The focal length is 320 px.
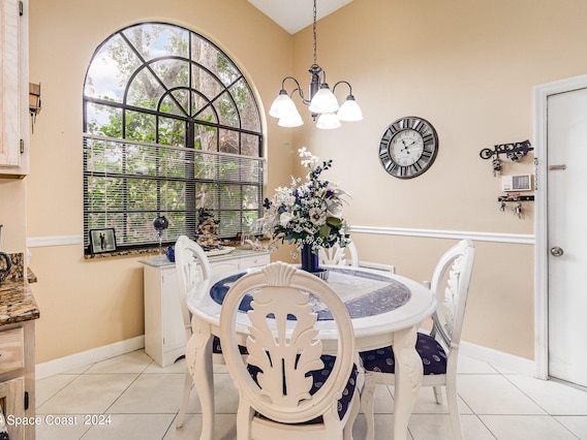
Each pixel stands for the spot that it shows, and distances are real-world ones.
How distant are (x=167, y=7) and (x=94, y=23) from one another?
0.71m

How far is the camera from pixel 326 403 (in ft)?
3.71

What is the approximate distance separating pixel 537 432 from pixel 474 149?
1.96 m

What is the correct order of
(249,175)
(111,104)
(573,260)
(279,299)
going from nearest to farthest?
(279,299)
(573,260)
(111,104)
(249,175)

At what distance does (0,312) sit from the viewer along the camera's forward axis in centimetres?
115

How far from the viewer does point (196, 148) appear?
3.32m

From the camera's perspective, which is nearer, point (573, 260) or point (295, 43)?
point (573, 260)

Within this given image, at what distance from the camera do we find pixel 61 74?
2.43 meters

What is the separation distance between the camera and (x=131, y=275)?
2837 millimetres

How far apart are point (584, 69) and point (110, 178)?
357 cm

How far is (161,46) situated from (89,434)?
122 inches

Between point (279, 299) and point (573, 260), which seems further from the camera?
point (573, 260)

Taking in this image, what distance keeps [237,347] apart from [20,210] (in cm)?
131

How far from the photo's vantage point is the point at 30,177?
2.33m

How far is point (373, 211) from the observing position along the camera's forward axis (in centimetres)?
336

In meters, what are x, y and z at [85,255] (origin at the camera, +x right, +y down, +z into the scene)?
(-1.65, 0.28, 2.58)

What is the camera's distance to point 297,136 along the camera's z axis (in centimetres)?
417

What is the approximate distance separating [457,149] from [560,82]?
2.54 feet

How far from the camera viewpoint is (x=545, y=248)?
91.4 inches

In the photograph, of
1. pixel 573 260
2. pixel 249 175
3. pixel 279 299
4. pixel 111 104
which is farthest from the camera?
pixel 249 175

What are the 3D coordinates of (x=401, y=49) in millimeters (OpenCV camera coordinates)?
(1042, -1650, 3126)

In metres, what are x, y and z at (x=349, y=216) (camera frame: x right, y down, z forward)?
(0.62, -0.04, 3.55)

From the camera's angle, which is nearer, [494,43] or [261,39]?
[494,43]
